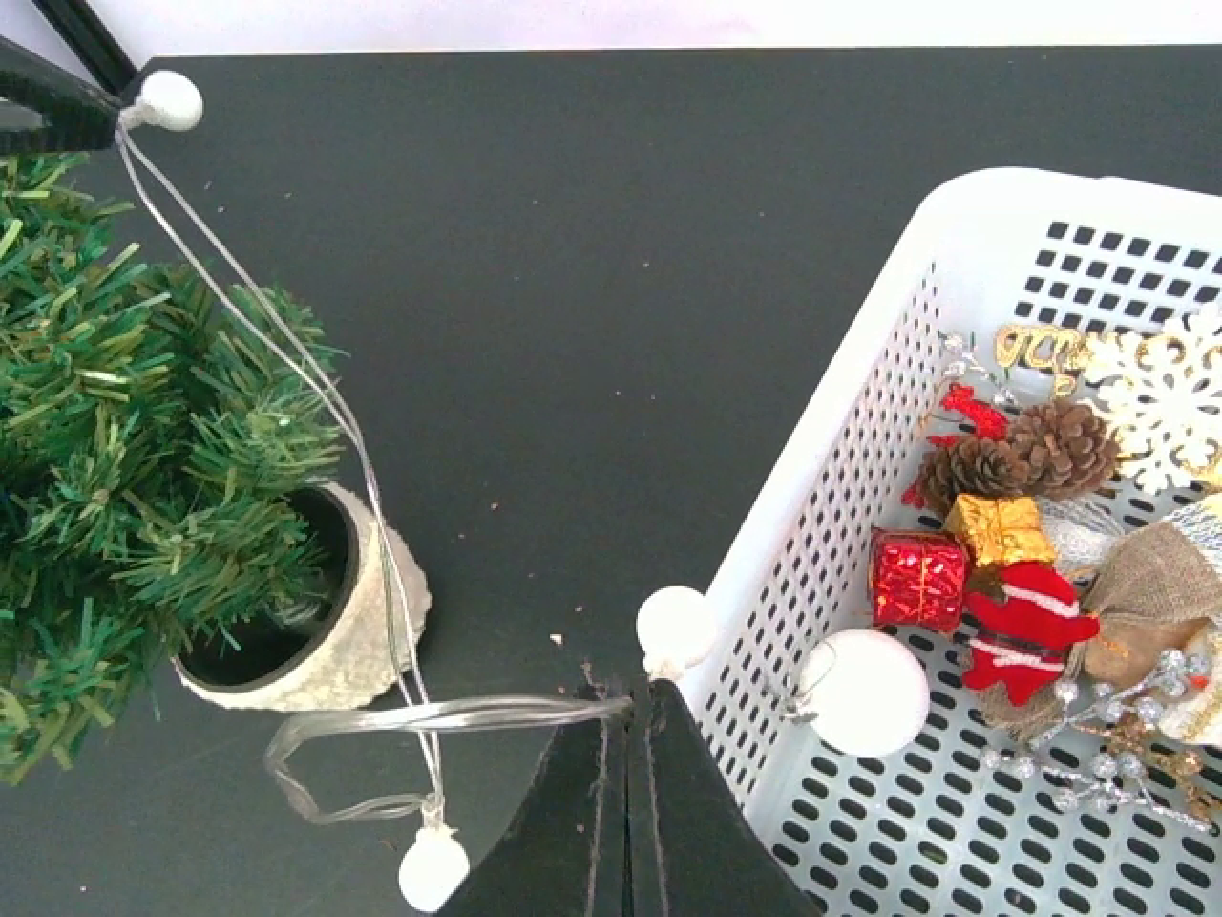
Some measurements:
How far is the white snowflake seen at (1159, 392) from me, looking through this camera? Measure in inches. 12.8 inches
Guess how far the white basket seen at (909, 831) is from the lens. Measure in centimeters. 29.0 centimeters
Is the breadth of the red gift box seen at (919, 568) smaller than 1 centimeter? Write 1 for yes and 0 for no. 0
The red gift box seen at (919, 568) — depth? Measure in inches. 11.8 inches
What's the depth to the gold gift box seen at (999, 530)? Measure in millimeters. 305 millimeters
